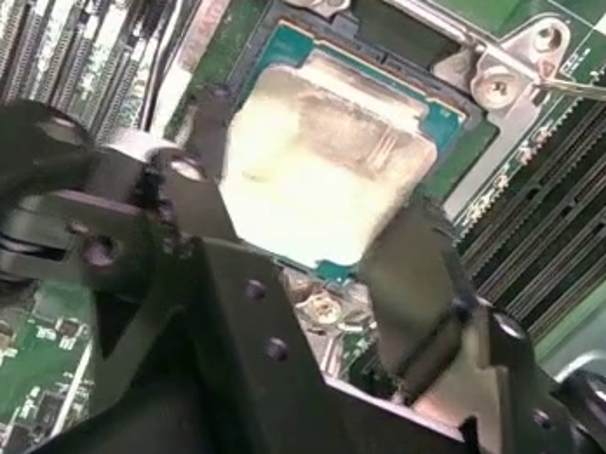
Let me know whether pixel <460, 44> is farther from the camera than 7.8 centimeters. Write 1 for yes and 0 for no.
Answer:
1
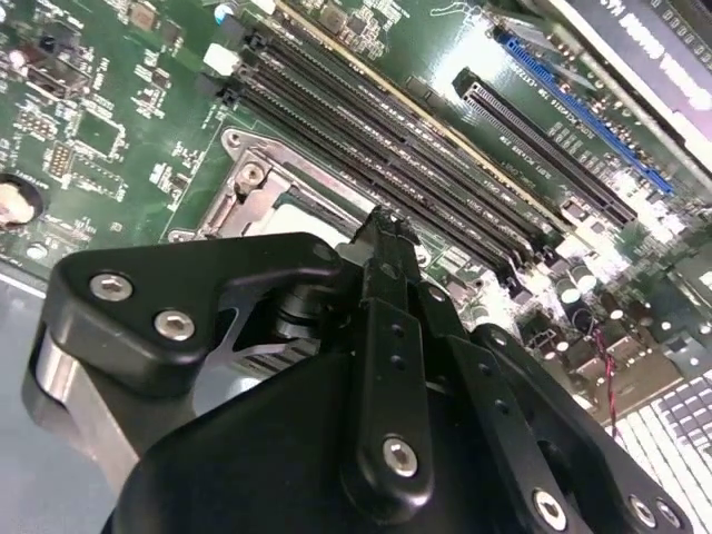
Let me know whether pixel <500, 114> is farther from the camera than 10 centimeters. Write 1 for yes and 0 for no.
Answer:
1
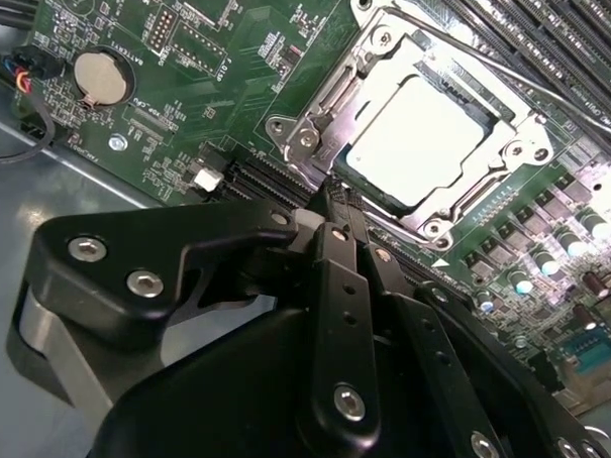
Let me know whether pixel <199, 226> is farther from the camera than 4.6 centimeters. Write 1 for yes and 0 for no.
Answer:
1
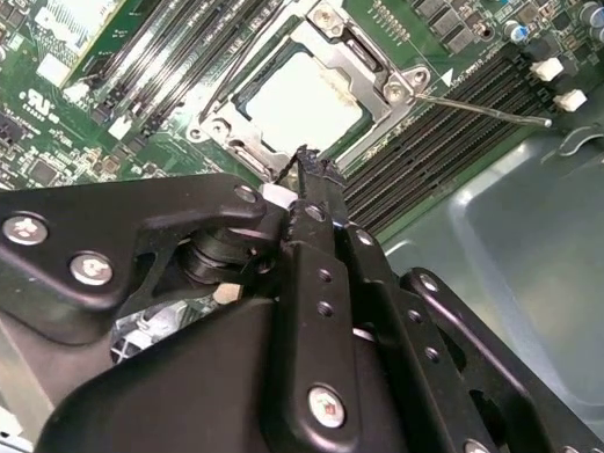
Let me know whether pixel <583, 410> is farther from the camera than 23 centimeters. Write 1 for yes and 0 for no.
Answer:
0
